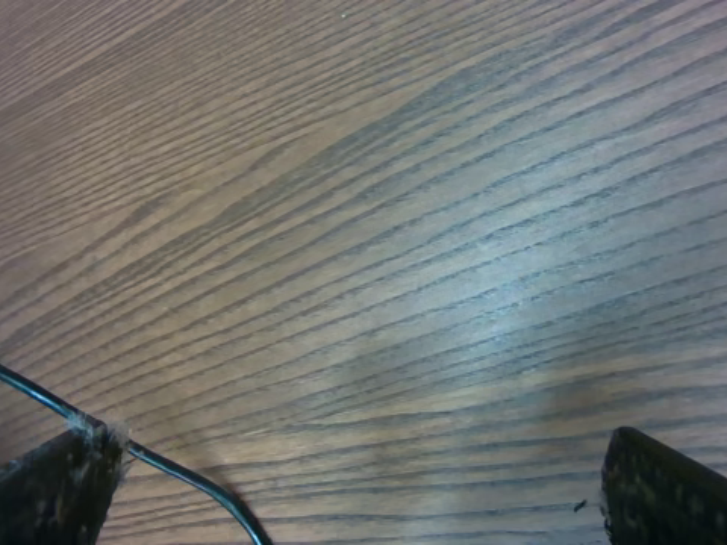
(1) Quick sanity check: the surface at 2,503 more than 1.7 in out from the camera?
Solution: yes
(2) Compare the depth of the surface at 692,376 and the surface at 258,118; which is closer to the camera?
Solution: the surface at 692,376
(3) Compute the depth of the surface at 226,389 in camera coordinates.
Solution: 8.5 in
(4) Give me the range from the camera to the surface at 708,158.
Solution: 6.3 in
(5) Estimate depth: the surface at 388,149.
Solution: 7.9 in
(6) Could you estimate how far the surface at 323,447 is from the camera?
Solution: 7.8 in
